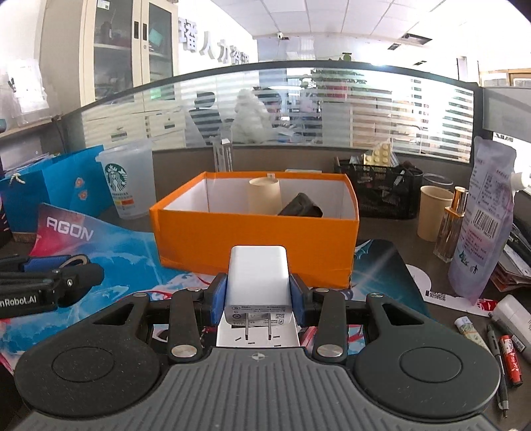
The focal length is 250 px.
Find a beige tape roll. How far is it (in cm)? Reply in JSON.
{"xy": [265, 196], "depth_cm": 42.7}
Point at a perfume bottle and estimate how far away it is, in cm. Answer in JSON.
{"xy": [450, 225], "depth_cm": 32.0}
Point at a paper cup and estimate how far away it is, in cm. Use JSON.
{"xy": [433, 212], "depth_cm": 37.0}
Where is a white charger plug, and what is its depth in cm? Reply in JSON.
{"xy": [257, 282], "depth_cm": 12.4}
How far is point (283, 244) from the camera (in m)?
0.298
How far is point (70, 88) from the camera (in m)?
0.711
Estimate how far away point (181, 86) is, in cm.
59.9
